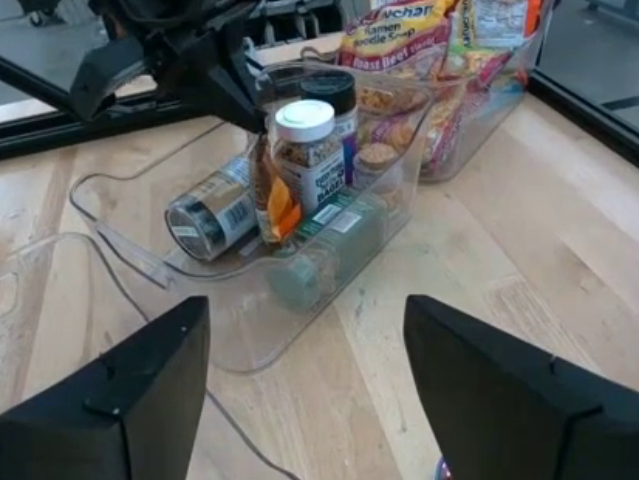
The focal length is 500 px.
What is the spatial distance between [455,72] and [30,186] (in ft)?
1.541

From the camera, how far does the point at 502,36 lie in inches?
21.64

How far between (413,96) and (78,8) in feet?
8.783

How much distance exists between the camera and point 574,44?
9.009 feet

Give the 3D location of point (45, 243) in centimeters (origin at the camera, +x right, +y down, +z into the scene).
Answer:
(-26.7, 0.4, 45.8)

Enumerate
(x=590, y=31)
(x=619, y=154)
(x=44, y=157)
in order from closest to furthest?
(x=619, y=154) → (x=44, y=157) → (x=590, y=31)

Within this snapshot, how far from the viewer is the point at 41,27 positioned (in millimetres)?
3398

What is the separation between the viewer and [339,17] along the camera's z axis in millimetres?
2207

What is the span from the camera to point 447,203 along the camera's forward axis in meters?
0.462

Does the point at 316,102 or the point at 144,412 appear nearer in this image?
the point at 144,412

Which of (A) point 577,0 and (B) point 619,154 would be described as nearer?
(B) point 619,154

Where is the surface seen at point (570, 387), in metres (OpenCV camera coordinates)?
(0.032, 0.019, 0.069)

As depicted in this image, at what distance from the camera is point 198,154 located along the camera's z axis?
559 millimetres

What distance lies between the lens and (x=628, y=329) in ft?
1.149

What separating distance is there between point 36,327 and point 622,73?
9.084 feet

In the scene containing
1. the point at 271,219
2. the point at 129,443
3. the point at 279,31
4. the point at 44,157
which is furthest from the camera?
the point at 279,31

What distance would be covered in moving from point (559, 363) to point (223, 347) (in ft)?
0.995

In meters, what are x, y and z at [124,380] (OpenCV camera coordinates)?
(-0.026, 0.019, 0.065)

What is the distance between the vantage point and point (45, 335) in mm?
372

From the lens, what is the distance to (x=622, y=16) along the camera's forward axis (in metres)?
2.871

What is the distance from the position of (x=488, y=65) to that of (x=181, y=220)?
1.017ft

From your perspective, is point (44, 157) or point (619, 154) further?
point (44, 157)

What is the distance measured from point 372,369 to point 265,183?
0.486 feet
